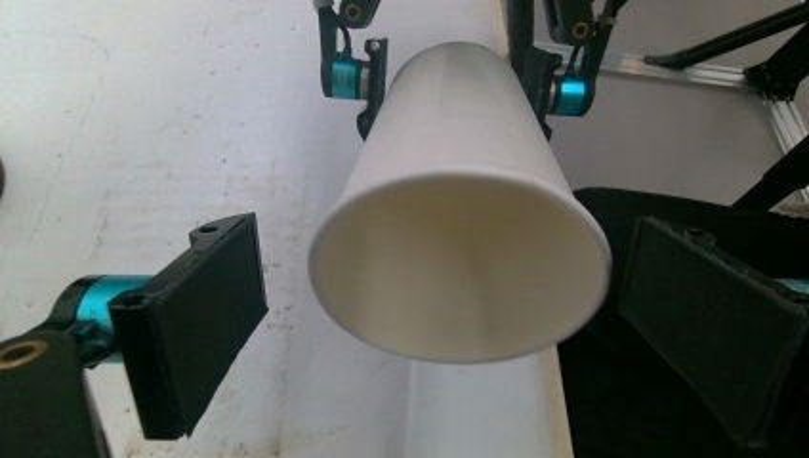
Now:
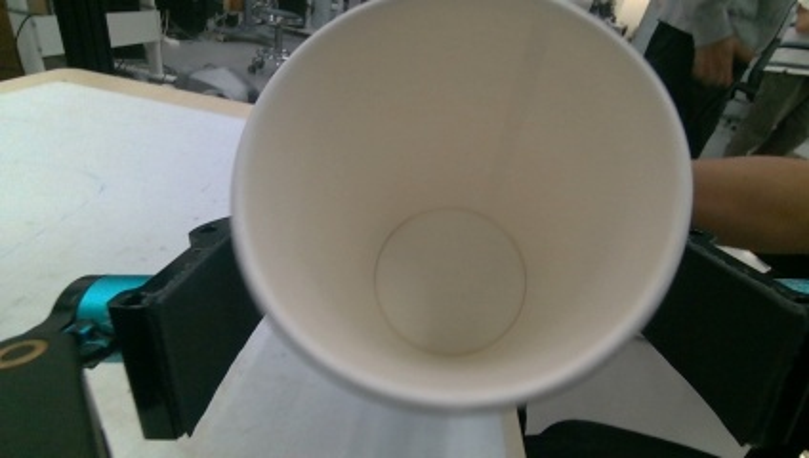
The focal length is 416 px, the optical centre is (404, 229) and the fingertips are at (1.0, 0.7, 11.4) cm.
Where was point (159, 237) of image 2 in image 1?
[186, 103]
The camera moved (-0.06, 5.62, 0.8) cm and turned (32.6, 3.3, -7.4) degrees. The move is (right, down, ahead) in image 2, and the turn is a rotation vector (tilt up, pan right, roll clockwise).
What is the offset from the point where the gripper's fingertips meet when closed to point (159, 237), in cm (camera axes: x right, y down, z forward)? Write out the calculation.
In image 1: (186, 103)
Lens distortion: small
With the camera's turn undone = (186, 103) rotated by (-32.6, -3.3, 7.4) degrees = (163, 316)
Disparity in y = 316 - 237 = 79 px
Pixels from centre = 316 - 229 = 87 px
Depth = (focal length * move down - pixels from centre * move ahead) / disparity = (416 * 5.62 - 87 * 0.8) / 79 = (2337.92 - 69.6) / 79 = 2268.32 / 79 = 28.7 cm
Right of the camera ≈ -17.1 cm
Down from the camera ≈ 0.6 cm
Offset = (right, down, depth) - fingertips = (-17.1, 0.6, 28.7) - (1.0, 0.7, 11.4) = (-18.1, -0.1, 17.3) cm
Would closing now pinch that exact spot? no
